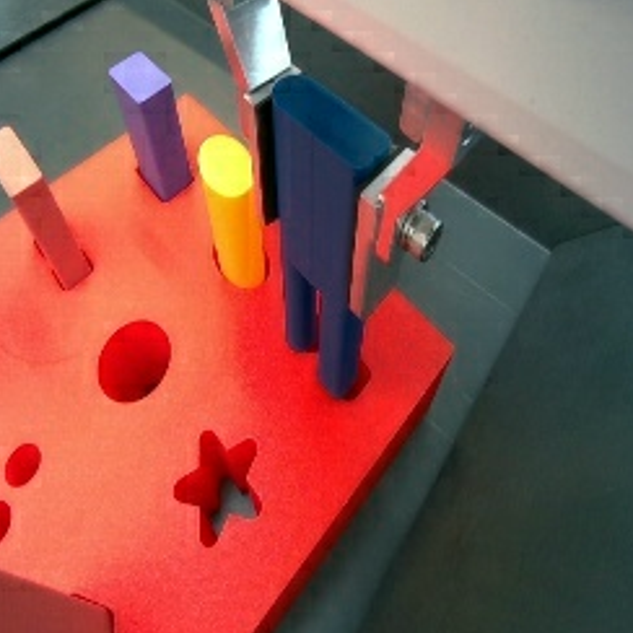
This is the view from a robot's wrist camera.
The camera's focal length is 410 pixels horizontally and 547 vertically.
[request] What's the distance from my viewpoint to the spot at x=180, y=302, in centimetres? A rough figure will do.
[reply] About 21 centimetres.
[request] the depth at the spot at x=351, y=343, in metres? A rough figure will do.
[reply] About 0.17 metres.
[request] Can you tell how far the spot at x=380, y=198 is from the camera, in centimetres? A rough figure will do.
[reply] About 11 centimetres.
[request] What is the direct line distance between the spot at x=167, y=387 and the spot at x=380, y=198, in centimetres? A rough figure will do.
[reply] About 13 centimetres.
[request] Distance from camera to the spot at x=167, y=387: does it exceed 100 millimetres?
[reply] Yes.
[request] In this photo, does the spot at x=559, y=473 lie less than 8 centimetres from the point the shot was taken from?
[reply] No.
